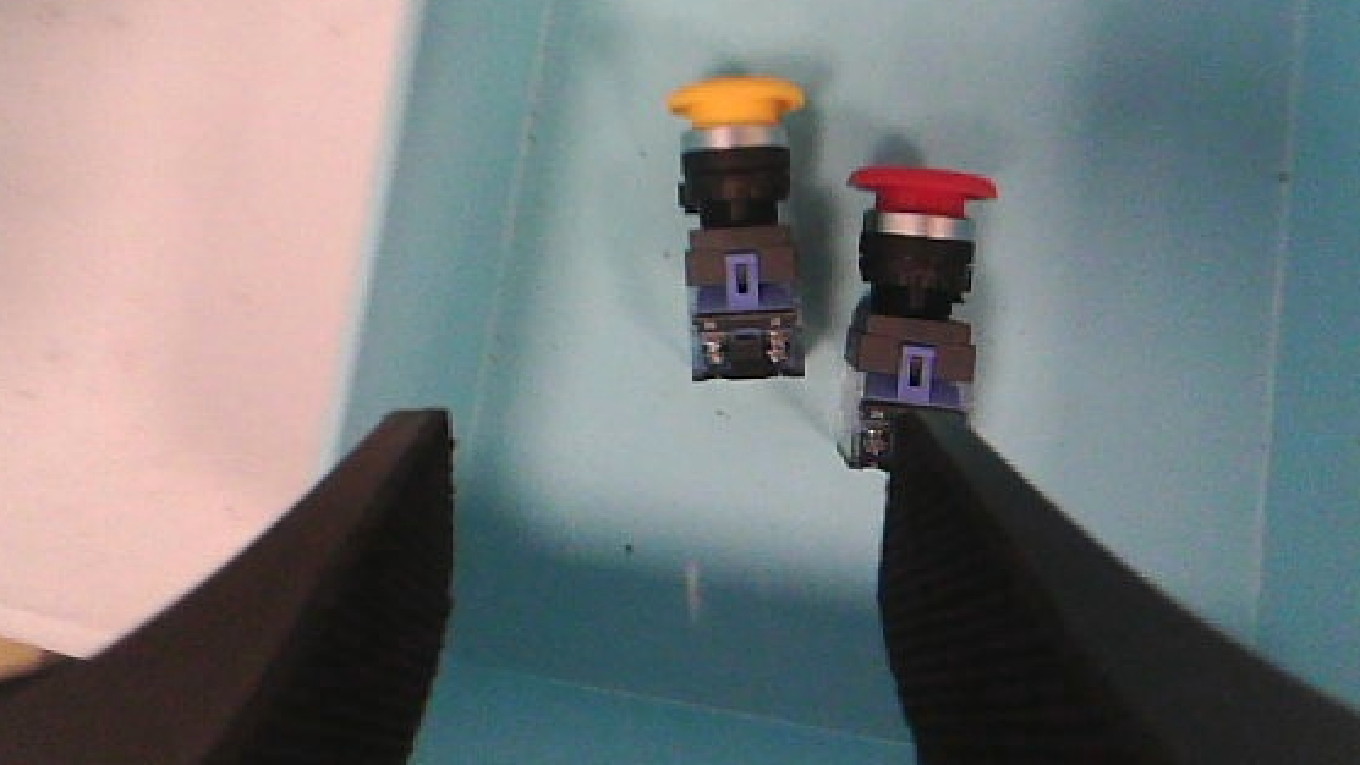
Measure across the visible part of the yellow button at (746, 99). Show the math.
True span ≈ 3.6 cm
Edge pixels: (668, 105), (803, 96)
Span in pixels = sqrt((803 - 668)^2 + (105 - 96)^2) = 135 px
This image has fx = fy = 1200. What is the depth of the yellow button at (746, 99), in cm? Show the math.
Depth = focal length * true span / span in pixels = 1200 * 3.6 / 135 = 32.0 cm
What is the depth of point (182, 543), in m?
0.349
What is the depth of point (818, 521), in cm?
33.3
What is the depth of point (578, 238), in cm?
34.9
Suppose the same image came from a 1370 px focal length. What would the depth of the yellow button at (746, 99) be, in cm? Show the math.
Depth = focal length * true span / span in pixels = 1370 * 3.6 / 135 = 36.5 cm
